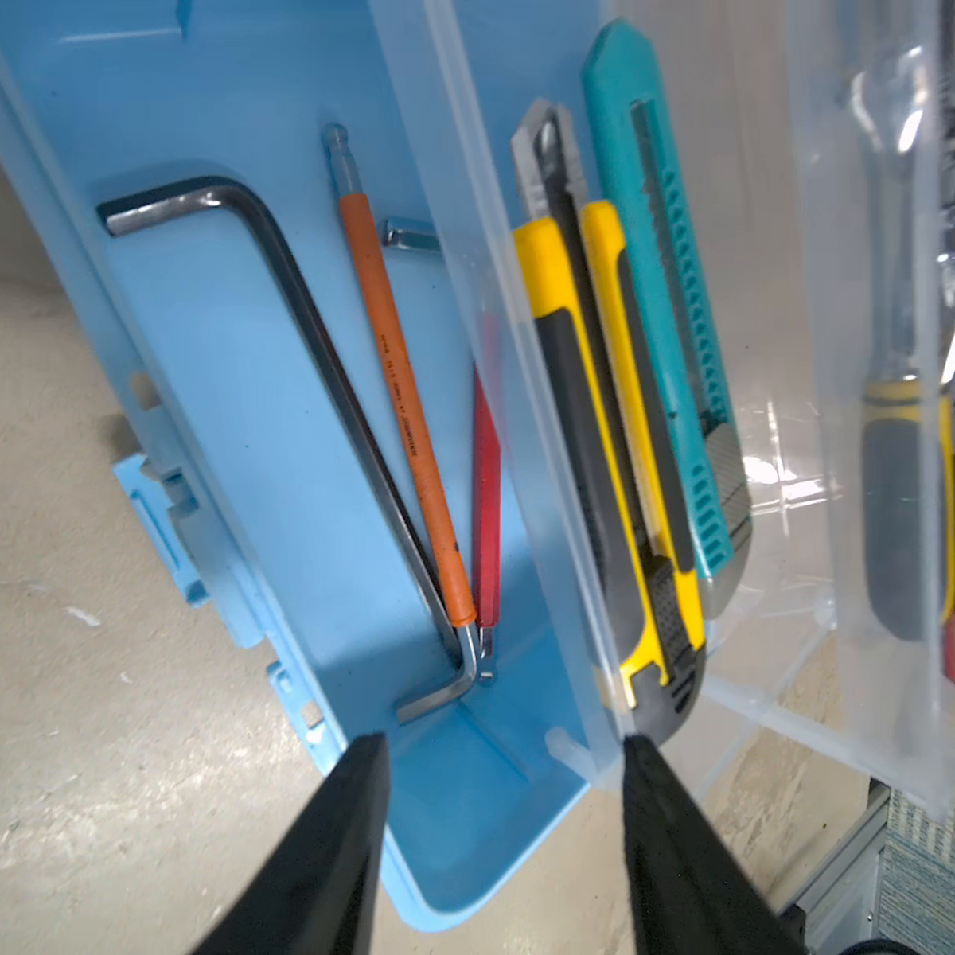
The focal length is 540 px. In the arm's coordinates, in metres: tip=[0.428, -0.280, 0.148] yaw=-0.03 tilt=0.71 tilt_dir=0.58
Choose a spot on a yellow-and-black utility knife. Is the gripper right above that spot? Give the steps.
Yellow-and-black utility knife: at (603, 465)
Where the gripper would land: (295, 586)
Gap right in the image ≈ 0.047 m
Gap up in the image ≈ 0.047 m
Image right, in the arm's axes = (cos(yaw), sin(yaw)) = (cos(-0.03), sin(-0.03)) = (1.000, -0.030)
Image up, in the arm's axes = (-sin(yaw), cos(yaw)) = (0.030, 1.000)
Move = gap right · image right + gap up · image up = 0.047 · (1.000, -0.030) + 0.047 · (0.030, 1.000) = (0.048, 0.046) m
Target = tip + move = (0.428, -0.280) + (0.048, 0.046) = (0.476, -0.234) m
Length of the move = √(0.048² + 0.046²) = 0.066 m
Lined up (within 0.02 m)? 0.066 ≥ 0.02, so no
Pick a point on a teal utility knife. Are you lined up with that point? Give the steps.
Teal utility knife: at (668, 288)
Where the gripper would land: (295, 586)
Gap right in the image ≈ 0.078 m
Gap up in the image ≈ 0.092 m
Image right, in the arm's axes = (cos(yaw), sin(yaw)) = (cos(-0.03), sin(-0.03)) = (1.000, -0.030)
Image up, in the arm's axes = (-sin(yaw), cos(yaw)) = (0.030, 1.000)
Move = gap right · image right + gap up · image up = 0.078 · (1.000, -0.030) + 0.092 · (0.030, 1.000) = (0.081, 0.090) m
Target = tip + move = (0.428, -0.280) + (0.081, 0.090) = (0.509, -0.190) m
Length of the move = √(0.081² + 0.090²) = 0.121 m
Lined up (within 0.02 m)? 0.121 ≥ 0.02, so no
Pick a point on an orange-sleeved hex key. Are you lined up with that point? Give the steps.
Orange-sleeved hex key: at (405, 396)
Where the gripper would land: (295, 586)
Gap right in the image ≈ 0.038 m
Gap up in the image ≈ 0.065 m
Image right, in the arm's axes = (cos(yaw), sin(yaw)) = (cos(-0.03), sin(-0.03)) = (1.000, -0.030)
Image up, in the arm's axes = (-sin(yaw), cos(yaw)) = (0.030, 1.000)
Move = gap right · image right + gap up · image up = 0.038 · (1.000, -0.030) + 0.065 · (0.030, 1.000) = (0.040, 0.064) m
Target = tip + move = (0.428, -0.280) + (0.040, 0.064) = (0.468, -0.216) m
Length of the move = √(0.040² + 0.064²) = 0.075 m
Lined up (within 0.02 m)? 0.075 ≥ 0.02, so no
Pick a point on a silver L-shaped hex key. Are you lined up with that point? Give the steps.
Silver L-shaped hex key: at (304, 313)
Where the gripper would land: (295, 586)
Gap right in the image ≈ 0.003 m
Gap up in the image ≈ 0.091 m
Image right, in the arm's axes = (cos(yaw), sin(yaw)) = (cos(-0.03), sin(-0.03)) = (1.000, -0.030)
Image up, in the arm's axes = (-sin(yaw), cos(yaw)) = (0.030, 1.000)
Move = gap right · image right + gap up · image up = 0.003 · (1.000, -0.030) + 0.091 · (0.030, 1.000) = (0.006, 0.091) m
Target = tip + move = (0.428, -0.280) + (0.006, 0.091) = (0.434, -0.189) m
Length of the move = √(0.006² + 0.091²) = 0.091 m
Lined up (within 0.02 m)? 0.091 ≥ 0.02, so no
